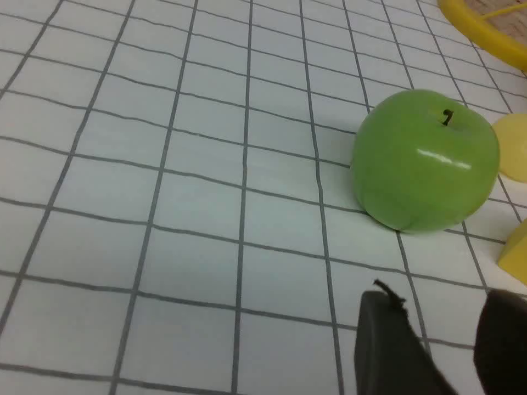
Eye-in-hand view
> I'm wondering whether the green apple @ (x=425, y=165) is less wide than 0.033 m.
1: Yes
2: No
2: No
